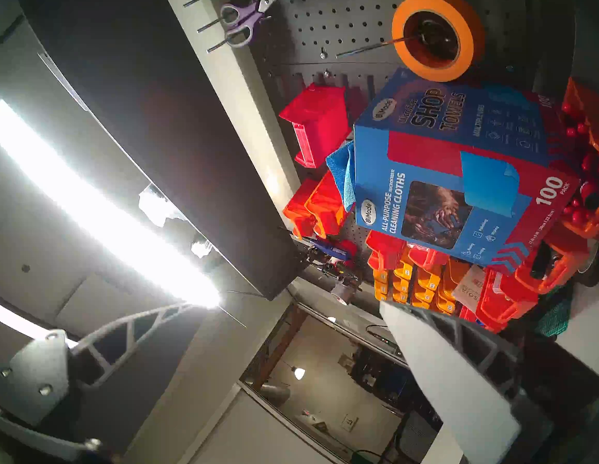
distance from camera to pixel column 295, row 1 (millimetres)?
Approx. 371 mm.
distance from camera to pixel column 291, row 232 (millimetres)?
Approx. 1181 mm.
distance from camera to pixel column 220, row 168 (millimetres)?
Approx. 766 mm.
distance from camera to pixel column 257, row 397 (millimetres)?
Approx. 2344 mm.
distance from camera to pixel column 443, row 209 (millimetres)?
Approx. 296 mm.
